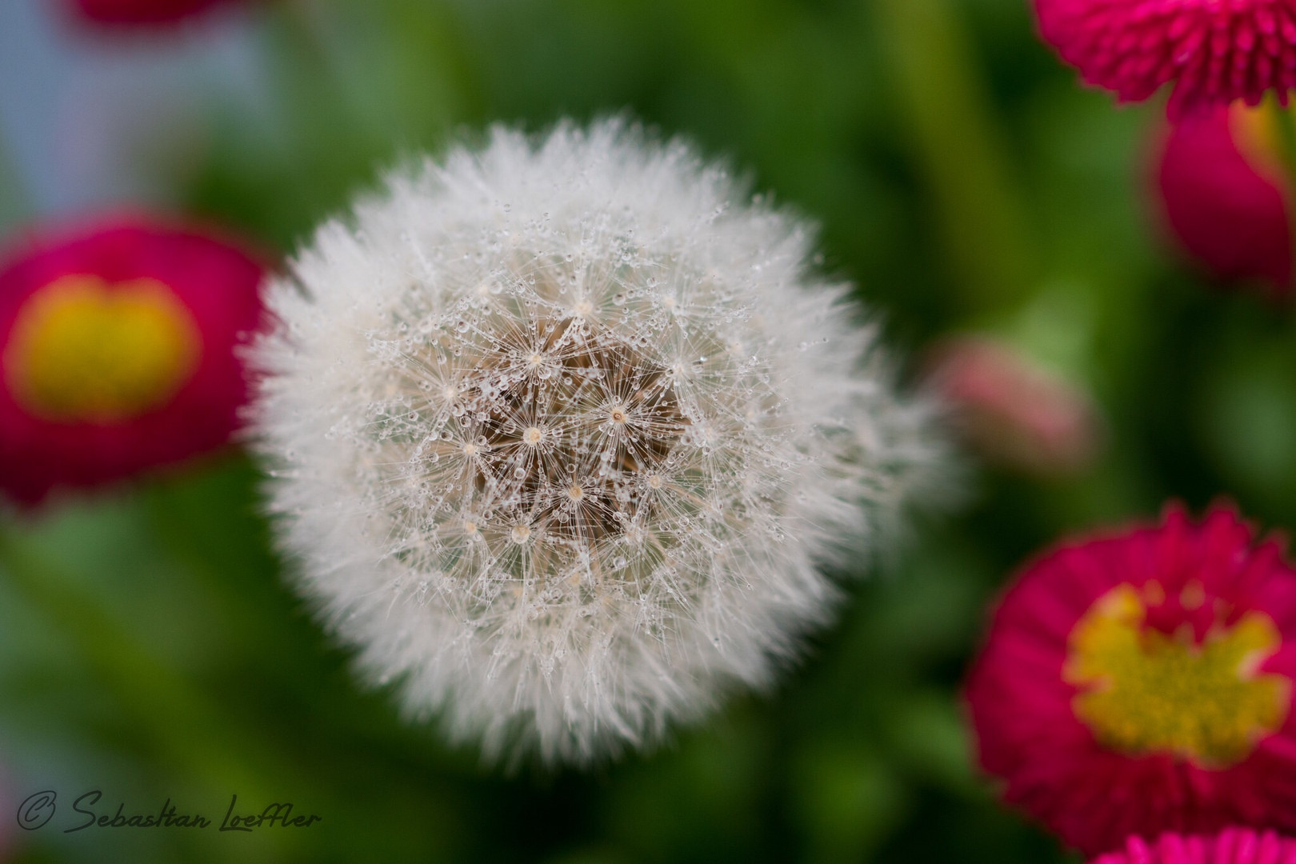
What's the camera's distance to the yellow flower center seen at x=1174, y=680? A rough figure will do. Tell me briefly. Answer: 116 mm or so.
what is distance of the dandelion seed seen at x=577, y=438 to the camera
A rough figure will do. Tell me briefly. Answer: About 114 mm.
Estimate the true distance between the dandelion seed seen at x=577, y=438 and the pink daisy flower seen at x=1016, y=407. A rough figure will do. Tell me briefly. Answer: roughly 50 mm
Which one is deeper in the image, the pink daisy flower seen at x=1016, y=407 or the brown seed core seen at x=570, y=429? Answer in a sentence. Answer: The farther one is the pink daisy flower.
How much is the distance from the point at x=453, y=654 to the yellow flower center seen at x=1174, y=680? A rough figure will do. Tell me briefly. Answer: Straight line: 49 mm.
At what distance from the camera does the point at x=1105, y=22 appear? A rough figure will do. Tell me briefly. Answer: 112 mm.
